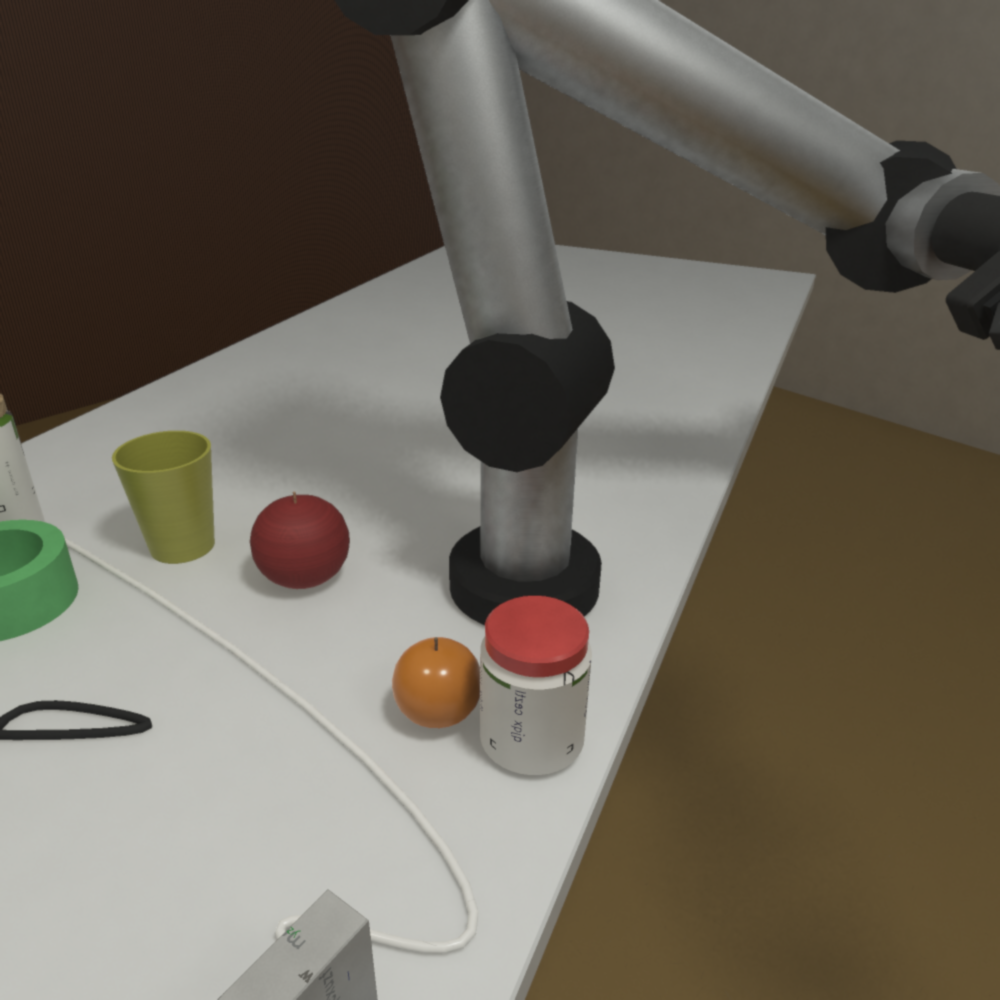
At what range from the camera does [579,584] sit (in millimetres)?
666

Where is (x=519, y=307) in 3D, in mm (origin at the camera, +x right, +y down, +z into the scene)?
(13, -131, 562)

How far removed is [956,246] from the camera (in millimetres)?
575

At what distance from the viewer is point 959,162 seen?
8.899ft

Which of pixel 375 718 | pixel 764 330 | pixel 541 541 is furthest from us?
pixel 764 330

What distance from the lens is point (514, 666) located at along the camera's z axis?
49.6 cm

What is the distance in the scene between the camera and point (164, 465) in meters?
0.761

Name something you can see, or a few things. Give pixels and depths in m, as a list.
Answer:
- cup [170, 493]: 0.701 m

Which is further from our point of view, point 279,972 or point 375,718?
point 375,718

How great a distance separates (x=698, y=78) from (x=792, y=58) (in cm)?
289.4

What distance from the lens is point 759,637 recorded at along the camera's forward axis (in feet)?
6.736

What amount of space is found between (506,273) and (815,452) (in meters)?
2.636

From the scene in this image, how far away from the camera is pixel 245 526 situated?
80.1 centimetres

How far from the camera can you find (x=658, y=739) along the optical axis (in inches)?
69.21

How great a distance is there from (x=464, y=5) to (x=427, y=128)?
7.2 centimetres

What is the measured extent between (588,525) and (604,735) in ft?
0.902

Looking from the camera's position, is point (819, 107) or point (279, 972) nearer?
point (279, 972)

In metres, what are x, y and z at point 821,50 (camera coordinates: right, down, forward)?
(1.121, -1.568, 2.885)
